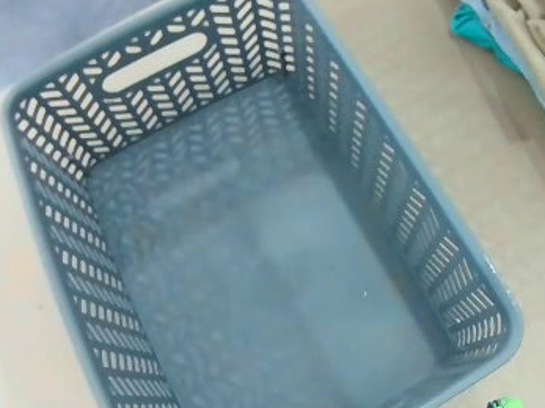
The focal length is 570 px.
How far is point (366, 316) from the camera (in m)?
0.413
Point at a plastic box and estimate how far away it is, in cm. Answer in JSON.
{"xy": [269, 278], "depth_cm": 42.6}
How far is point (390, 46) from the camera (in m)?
0.493
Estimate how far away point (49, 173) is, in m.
0.381
